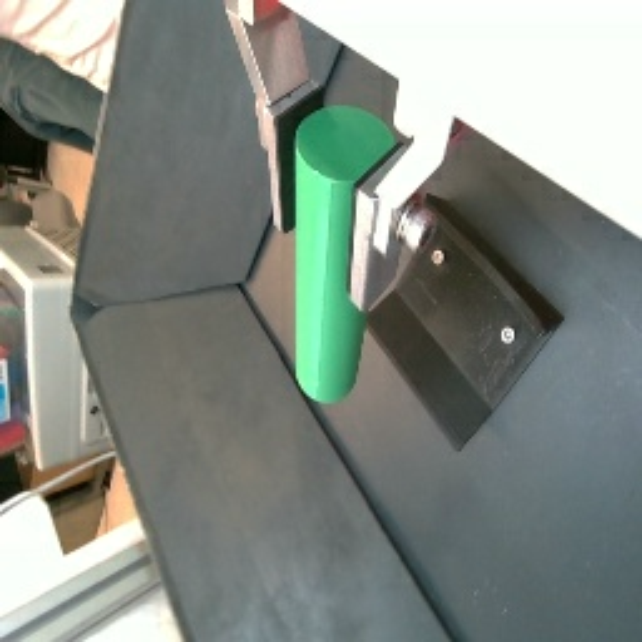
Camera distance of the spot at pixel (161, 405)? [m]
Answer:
Looks like 0.476 metres.
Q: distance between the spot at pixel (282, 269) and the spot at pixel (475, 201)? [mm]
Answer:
Just about 232 millimetres.
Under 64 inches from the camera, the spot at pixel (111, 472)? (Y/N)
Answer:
N
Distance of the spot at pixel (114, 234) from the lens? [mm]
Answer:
502 millimetres from the camera.
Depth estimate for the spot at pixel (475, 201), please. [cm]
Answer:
Close to 32.9 centimetres.
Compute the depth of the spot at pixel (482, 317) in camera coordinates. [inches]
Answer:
I'd estimate 12.8 inches.
